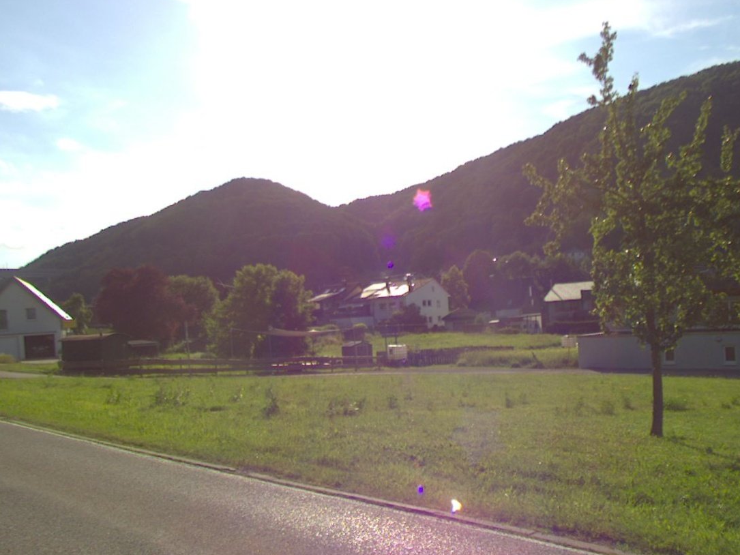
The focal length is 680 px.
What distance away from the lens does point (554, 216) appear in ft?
38.9

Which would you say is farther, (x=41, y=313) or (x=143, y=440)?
(x=41, y=313)

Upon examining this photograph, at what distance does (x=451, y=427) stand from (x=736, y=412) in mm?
8111

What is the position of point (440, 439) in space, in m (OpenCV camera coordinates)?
(1.16, 2.55, 10.80)

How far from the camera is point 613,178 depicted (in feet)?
39.1

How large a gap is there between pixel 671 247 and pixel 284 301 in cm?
5419

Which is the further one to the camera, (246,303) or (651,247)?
(246,303)

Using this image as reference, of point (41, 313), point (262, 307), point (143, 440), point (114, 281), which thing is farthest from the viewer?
point (114, 281)

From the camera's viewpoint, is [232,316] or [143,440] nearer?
[143,440]

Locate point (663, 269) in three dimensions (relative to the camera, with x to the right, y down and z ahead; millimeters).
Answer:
(5142, -127, 11779)

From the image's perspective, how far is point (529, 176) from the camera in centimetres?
1130

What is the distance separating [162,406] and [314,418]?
4.13 meters

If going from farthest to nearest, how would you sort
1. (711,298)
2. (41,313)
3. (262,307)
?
1. (41,313)
2. (262,307)
3. (711,298)

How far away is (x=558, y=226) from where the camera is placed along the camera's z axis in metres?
11.7

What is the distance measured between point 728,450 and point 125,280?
78023mm

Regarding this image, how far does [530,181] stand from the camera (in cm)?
1143

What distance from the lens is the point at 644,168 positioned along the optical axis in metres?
11.3

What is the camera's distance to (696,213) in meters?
10.5

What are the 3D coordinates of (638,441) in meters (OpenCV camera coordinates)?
(4.26, 2.52, 10.50)

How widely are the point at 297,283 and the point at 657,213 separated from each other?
2233 inches

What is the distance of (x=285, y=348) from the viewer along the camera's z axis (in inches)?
2423

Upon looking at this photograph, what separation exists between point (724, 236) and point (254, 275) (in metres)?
54.9

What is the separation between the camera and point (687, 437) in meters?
11.3
